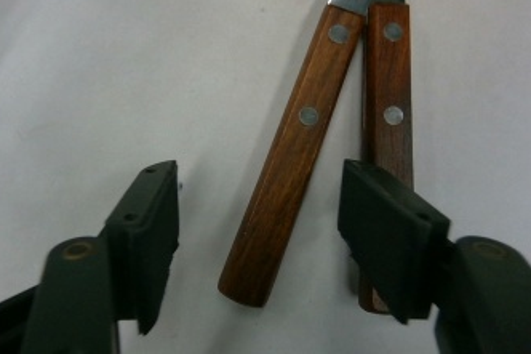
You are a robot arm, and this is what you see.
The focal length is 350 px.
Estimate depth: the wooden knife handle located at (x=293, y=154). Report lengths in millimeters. 109 mm
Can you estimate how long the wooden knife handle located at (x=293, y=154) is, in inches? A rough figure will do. 4 in
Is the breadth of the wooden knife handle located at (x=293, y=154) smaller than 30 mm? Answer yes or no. Yes
